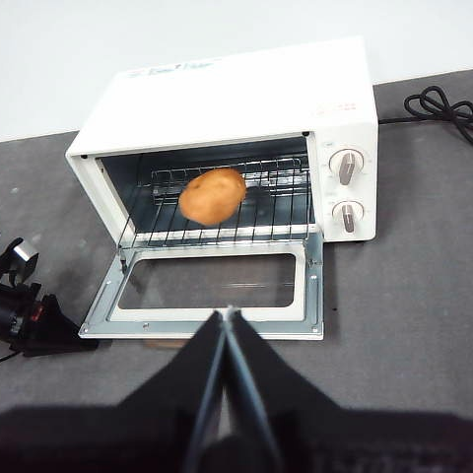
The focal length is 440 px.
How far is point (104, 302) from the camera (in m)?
0.562
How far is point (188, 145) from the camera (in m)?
0.496
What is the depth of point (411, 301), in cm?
52.6
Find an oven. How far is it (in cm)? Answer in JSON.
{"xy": [232, 89], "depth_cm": 55.4}
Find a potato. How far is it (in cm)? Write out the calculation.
Position in the image: (213, 194)
Edges: (181, 213), (244, 181)
Size in the image = sqrt((244 - 181)**2 + (213 - 181)**2) = 71 px
Actual size ~ 8.9 cm
Distance = focal length * actual size / size in the image = 440 * 8.9 / 71 = 55.2 cm
